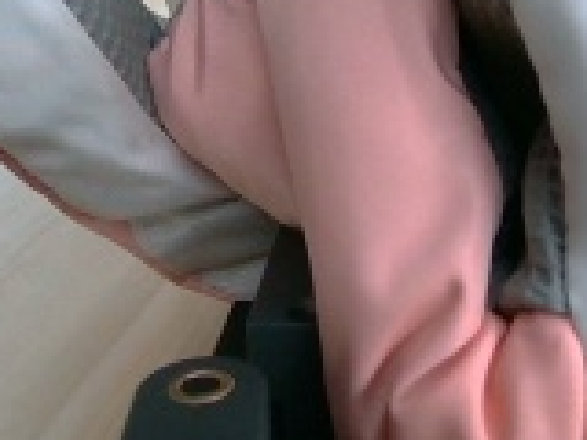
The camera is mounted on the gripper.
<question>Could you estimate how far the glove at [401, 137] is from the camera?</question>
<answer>The glove at [401, 137] sits about 7 centimeters away.</answer>
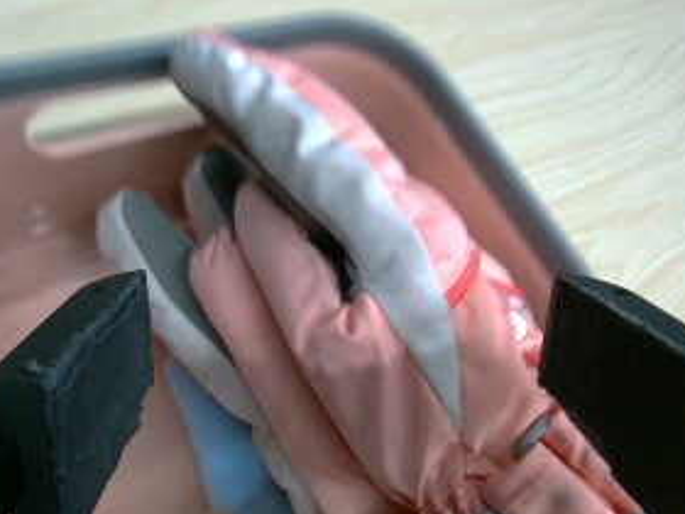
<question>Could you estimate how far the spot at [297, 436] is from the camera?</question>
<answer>The spot at [297, 436] sits about 15 centimeters away.</answer>
